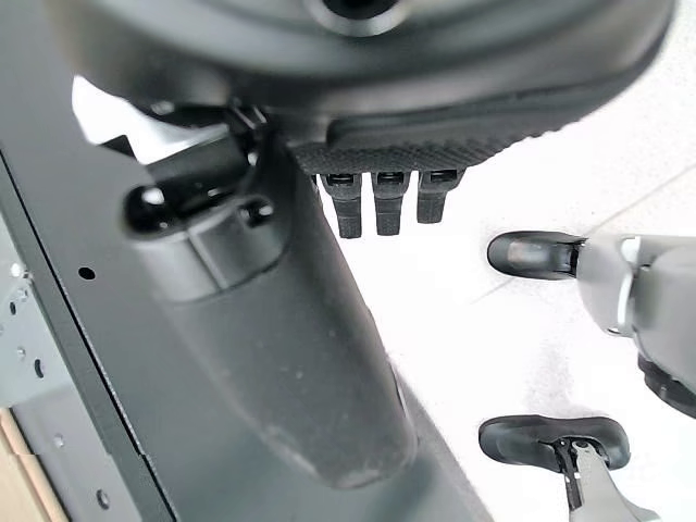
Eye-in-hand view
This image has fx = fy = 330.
The spot at (498, 256) has a depth from the camera of 47.0 cm.
The spot at (495, 433) sits 48.1 cm from the camera.
The depth gap between the spot at (75, 335) and the farther spot at (670, 38) is 15.0 cm.
The spot at (442, 100) appears at a camera distance of 5.1 cm.
